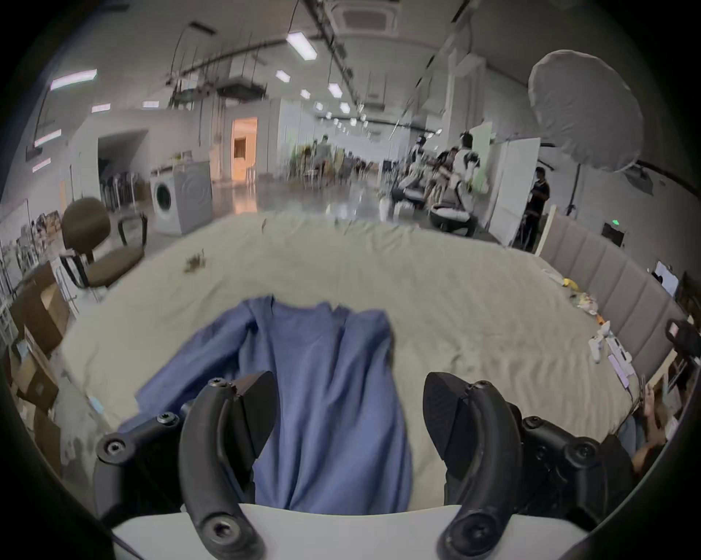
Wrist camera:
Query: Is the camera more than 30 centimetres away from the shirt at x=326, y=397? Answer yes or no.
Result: No.
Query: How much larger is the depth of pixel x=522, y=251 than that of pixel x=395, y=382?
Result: 72.2 centimetres.
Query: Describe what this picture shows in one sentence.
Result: A wide-angle view past black gripper jaws shows a blue garment laid out on a bed with a pale sheet, in a large indoor space with a washing machine, an office chair and robots in the background.
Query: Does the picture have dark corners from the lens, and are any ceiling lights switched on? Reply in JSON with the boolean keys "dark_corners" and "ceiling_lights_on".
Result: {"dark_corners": true, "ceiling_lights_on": true}
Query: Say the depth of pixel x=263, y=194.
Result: 413.6 centimetres.
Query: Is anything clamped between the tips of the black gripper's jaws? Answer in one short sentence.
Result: No, the jaws are open and nothing is clamped between their tips.
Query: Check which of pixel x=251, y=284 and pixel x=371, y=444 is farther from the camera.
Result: Pixel x=251, y=284.
